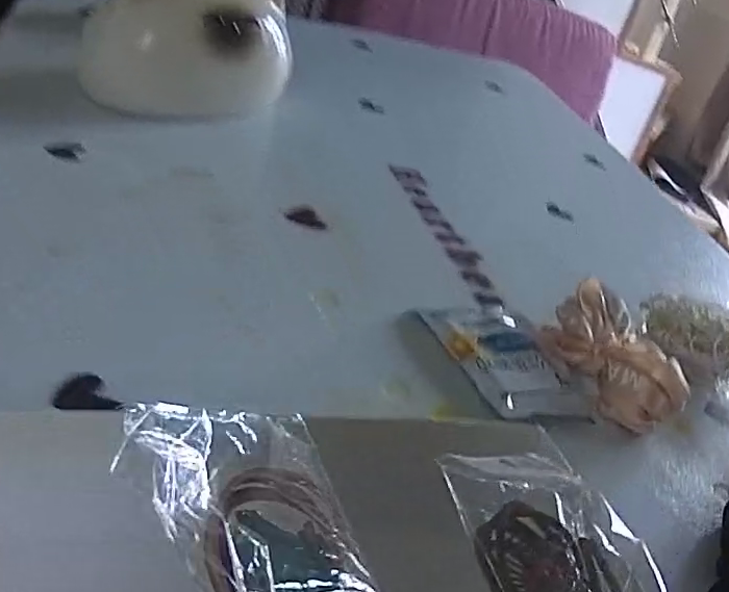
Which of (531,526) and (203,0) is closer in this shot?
(531,526)

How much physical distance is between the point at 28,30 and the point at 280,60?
29.6 centimetres

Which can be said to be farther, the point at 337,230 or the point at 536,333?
the point at 337,230

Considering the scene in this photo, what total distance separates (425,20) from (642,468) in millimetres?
1622

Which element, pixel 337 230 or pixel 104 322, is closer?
pixel 104 322

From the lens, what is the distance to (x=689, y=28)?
2.69m

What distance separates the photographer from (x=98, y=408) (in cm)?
30.5

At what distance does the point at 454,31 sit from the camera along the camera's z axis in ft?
6.03

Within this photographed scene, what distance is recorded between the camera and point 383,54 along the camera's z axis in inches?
37.37

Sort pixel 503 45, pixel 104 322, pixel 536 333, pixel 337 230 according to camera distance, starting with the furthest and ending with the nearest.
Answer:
1. pixel 503 45
2. pixel 337 230
3. pixel 536 333
4. pixel 104 322

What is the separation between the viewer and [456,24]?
1832 millimetres

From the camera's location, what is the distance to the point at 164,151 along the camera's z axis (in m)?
0.53

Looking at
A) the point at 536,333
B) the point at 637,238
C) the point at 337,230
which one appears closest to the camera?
the point at 536,333

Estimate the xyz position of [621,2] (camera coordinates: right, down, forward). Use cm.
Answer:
(74.1, -90.1, 210.4)

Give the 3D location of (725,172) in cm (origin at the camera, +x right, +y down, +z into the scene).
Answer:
(138.1, -54.2, 278.1)

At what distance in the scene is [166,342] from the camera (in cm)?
35.4

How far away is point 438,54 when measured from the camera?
1.03 metres

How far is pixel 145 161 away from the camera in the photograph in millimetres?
515

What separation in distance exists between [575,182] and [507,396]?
42.3cm

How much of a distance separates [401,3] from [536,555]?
1750mm

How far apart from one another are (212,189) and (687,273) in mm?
405

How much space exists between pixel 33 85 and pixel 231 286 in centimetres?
32.6

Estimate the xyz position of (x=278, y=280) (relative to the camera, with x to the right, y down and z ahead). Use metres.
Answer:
(-0.047, -0.009, 0.426)
